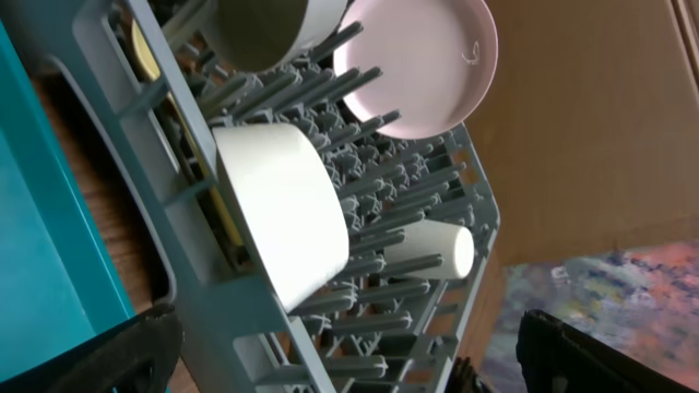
- How far must the arm move sideways so the gripper is aligned with the pale-pink plate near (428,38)? Report lengths in inches. Round it. Positive means right.
= +4
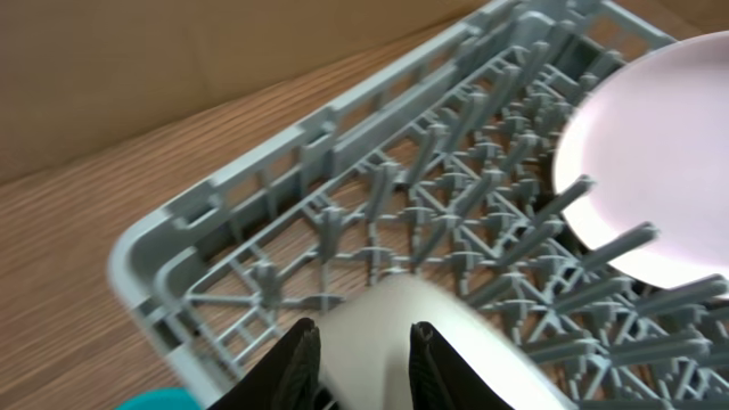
- How far must the arm move sideways so the gripper is aligned with the pale-pink plate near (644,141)? Report lengths in inches. Round it. Positive means right.
= +8
